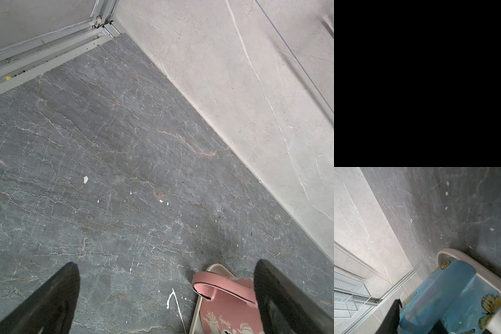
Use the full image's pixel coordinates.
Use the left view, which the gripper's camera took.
the pink mug at pixel (227,315) left-right relation to gripper:
right
the pink mug at pixel (227,315) along-axis distance ahead of gripper:
9cm
Wrist-cam up/down from the gripper axis toward the pink mug at pixel (227,315):
down
